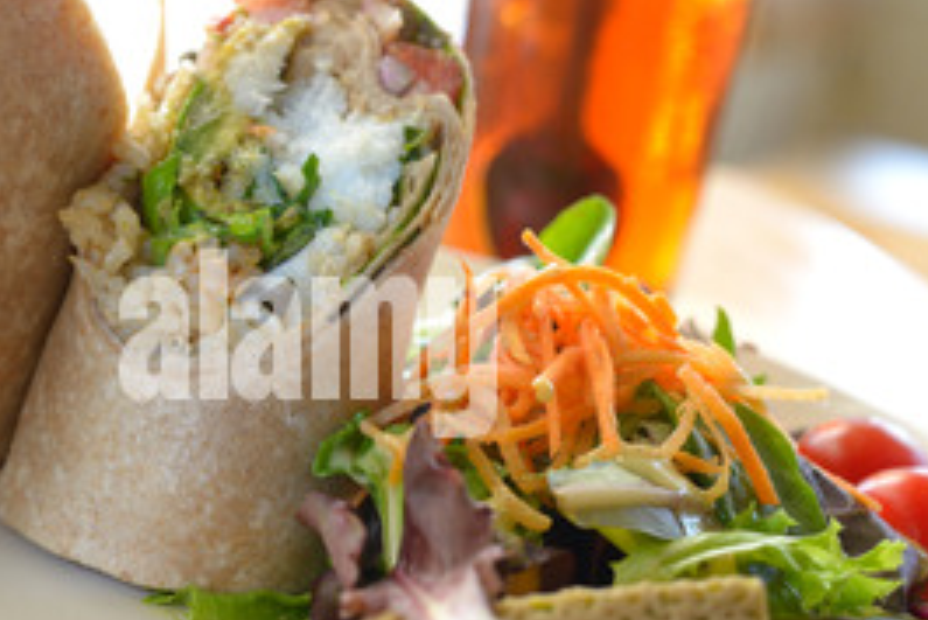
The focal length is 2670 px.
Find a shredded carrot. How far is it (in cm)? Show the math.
Position in the image: (590, 380)
Edges: (421, 362), (817, 394)
Size in the image = sqrt((817 - 421)^2 + (394 - 362)^2) = 397 px
Physical size ≈ 7.5 cm
Distance from the camera = focal length * physical size / size in the image = 2670 * 7.5 / 397 = 50.4 cm
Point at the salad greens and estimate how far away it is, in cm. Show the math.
Position in the image: (618, 506)
Edges: (323, 443), (919, 576)
Size in the image = sqrt((919 - 323)^2 + (576 - 443)^2) = 611 px
Physical size ≈ 10.9 cm
Distance from the camera = focal length * physical size / size in the image = 2670 * 10.9 / 611 = 47.6 cm
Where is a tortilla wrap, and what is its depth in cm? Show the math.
Position in the image: (215, 429)
Edges: (68, 555), (467, 71)
Size in the image = sqrt((467 - 68)^2 + (555 - 71)^2) = 627 px
Physical size ≈ 11.8 cm
Distance from the camera = focal length * physical size / size in the image = 2670 * 11.8 / 627 = 50.2 cm
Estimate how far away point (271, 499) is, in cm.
50.5
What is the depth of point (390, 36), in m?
0.522
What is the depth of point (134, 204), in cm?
51.5
